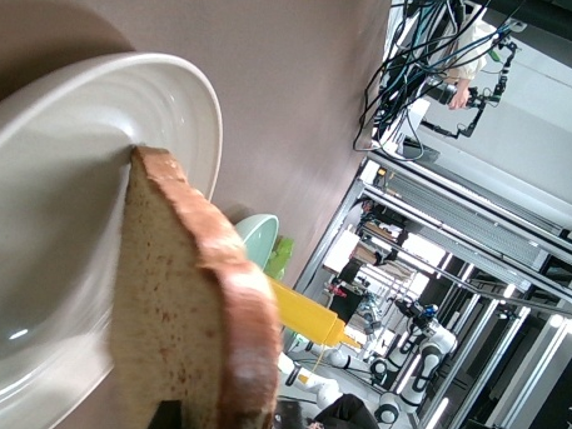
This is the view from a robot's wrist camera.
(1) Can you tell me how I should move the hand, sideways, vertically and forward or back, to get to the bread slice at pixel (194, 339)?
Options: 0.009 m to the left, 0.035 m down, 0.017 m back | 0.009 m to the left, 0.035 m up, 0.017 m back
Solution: 0.009 m to the left, 0.035 m up, 0.017 m back
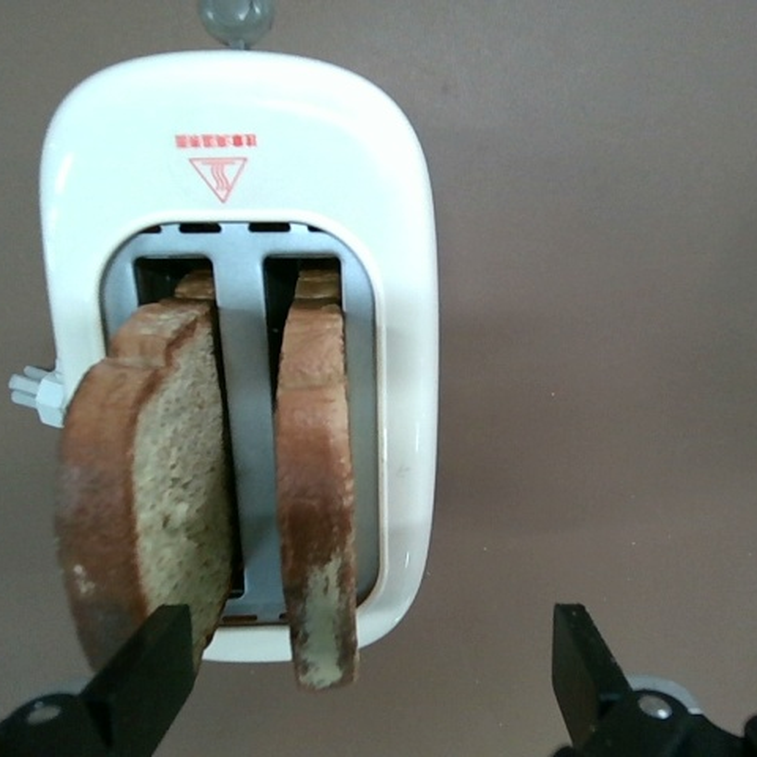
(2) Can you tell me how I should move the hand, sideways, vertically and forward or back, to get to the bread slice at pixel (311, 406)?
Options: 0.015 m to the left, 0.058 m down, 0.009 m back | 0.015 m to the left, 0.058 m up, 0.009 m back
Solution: 0.015 m to the left, 0.058 m up, 0.009 m back
